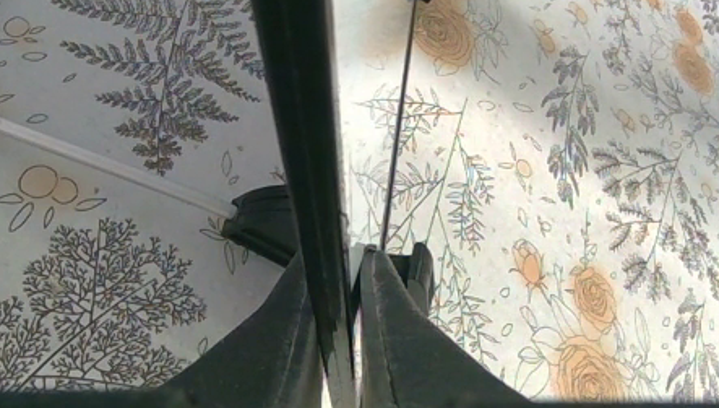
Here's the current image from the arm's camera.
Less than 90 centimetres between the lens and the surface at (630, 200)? yep
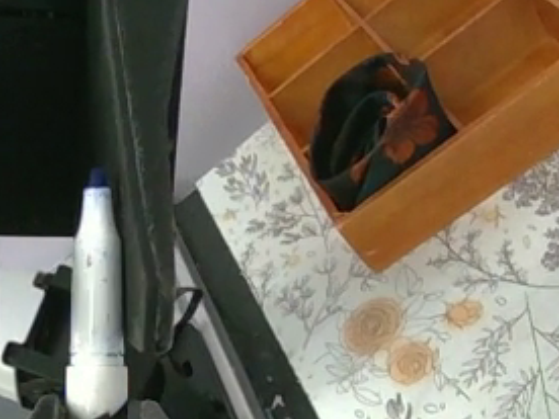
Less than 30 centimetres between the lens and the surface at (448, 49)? nope
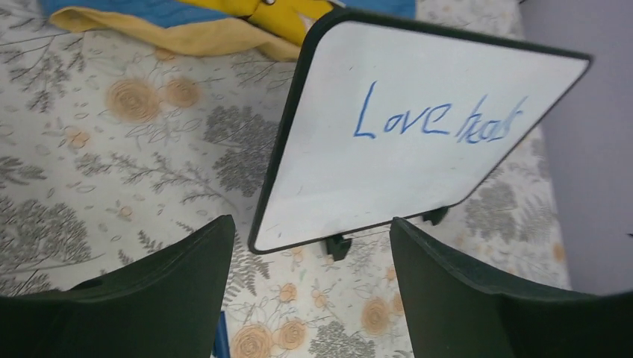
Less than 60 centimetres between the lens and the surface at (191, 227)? yep
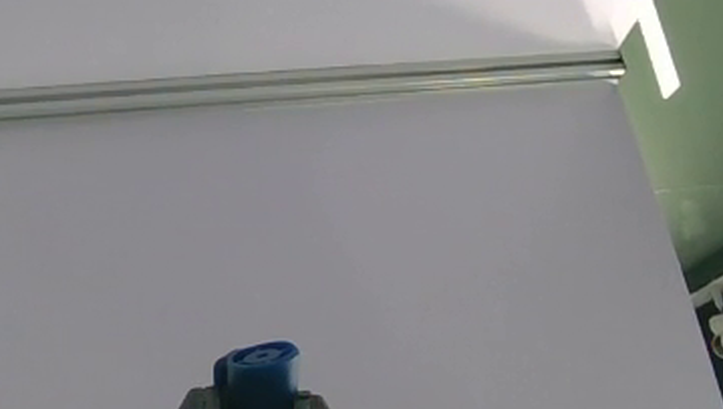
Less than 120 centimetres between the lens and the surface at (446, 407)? yep
